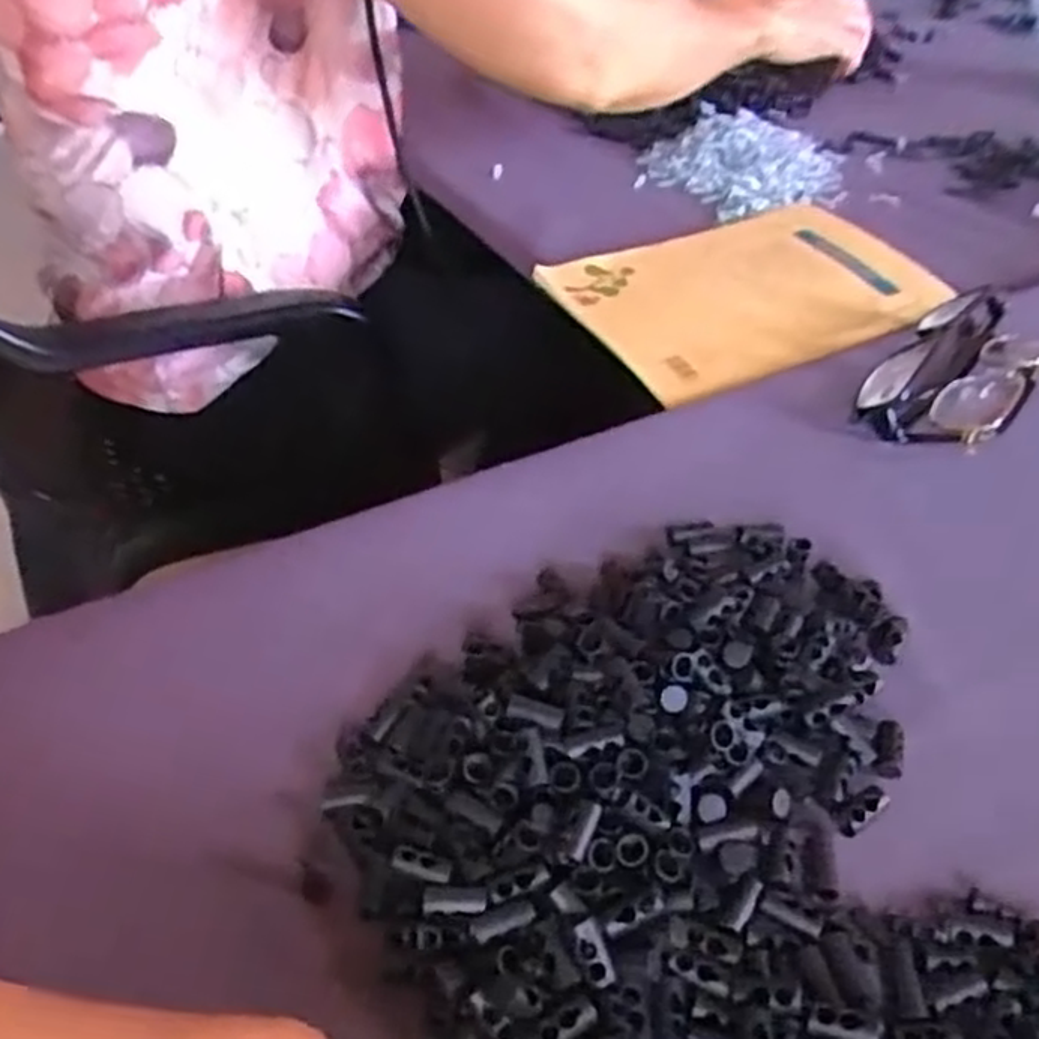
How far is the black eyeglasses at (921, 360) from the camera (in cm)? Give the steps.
Edges: (989, 289), (885, 440)
Real span ~ 9.2 cm
Span in pixels = sqrt((989 - 885)**2 + (440 - 289)**2) = 183 px
Focal length ~ 1000 px
Distance from the camera = focal length * real span / span in pixels = 1000 * 9.2 / 183 = 50.3 cm
